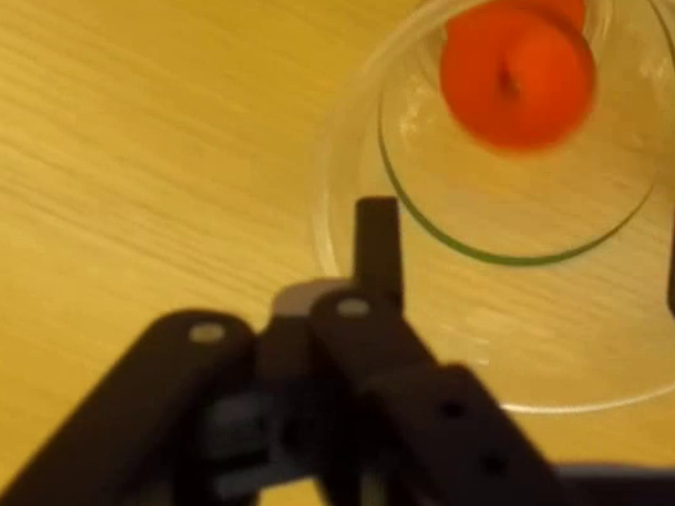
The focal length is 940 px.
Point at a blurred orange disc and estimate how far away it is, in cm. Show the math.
Position in the image: (516, 91)
Edges: (439, 88), (593, 60)
Size in pixels = sqrt((593 - 439)^2 + (88 - 60)^2) = 157 px
Actual size ≈ 4.0 cm
Distance = focal length * actual size / size in pixels = 940 * 4.0 / 157 = 23.9 cm
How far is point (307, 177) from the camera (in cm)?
29.5
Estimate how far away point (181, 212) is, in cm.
30.1
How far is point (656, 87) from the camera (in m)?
0.276
